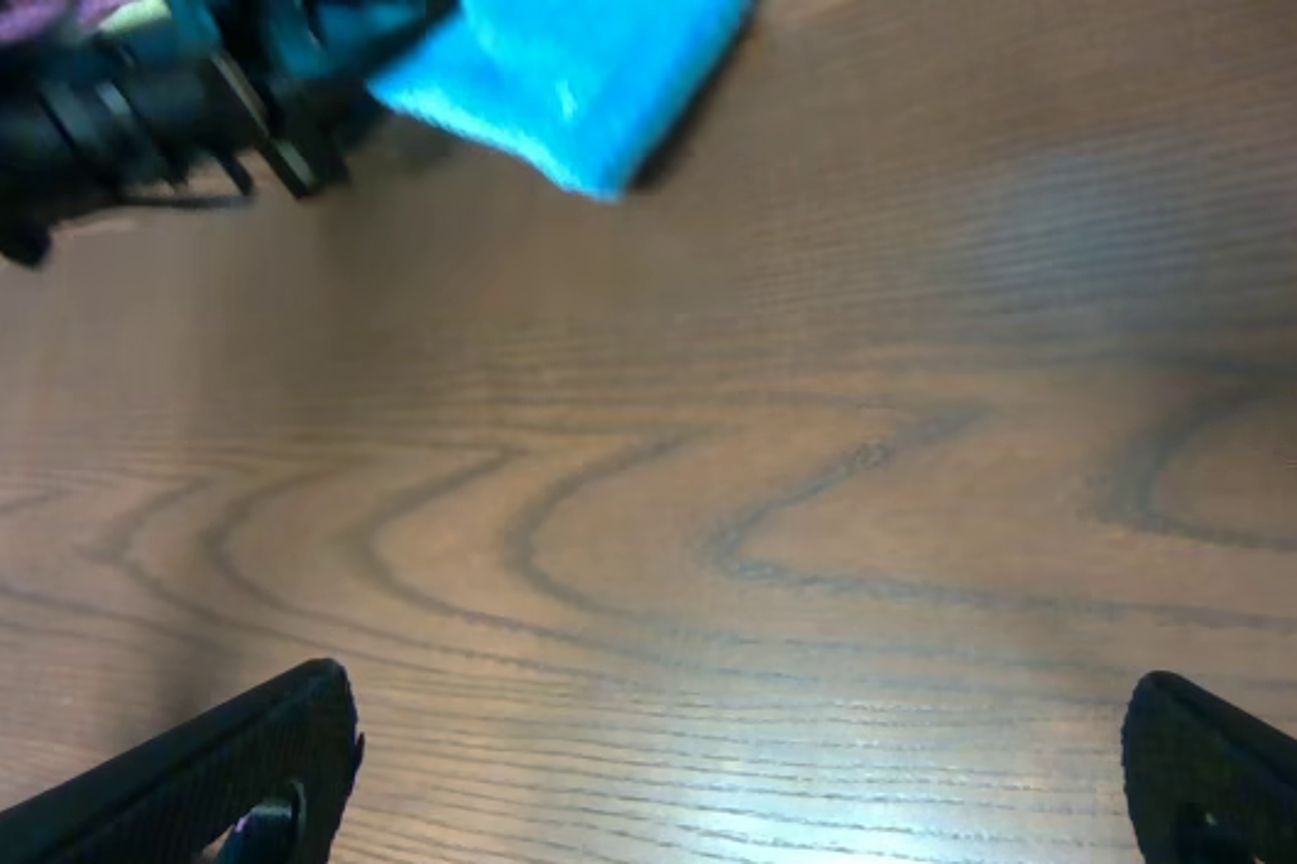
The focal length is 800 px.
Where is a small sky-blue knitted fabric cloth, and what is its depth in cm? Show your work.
Pixel: (556, 77)
Edge pixels: (378, 100), (691, 100)
Span in the image = 691 − 378 = 313 px
Real span ≈ 13.4 cm
Depth = focal length × real span / span in the image = 800 × 13.4 / 313 = 34.2 cm
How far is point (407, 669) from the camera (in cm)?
35.3
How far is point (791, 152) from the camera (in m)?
0.323
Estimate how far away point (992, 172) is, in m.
0.286
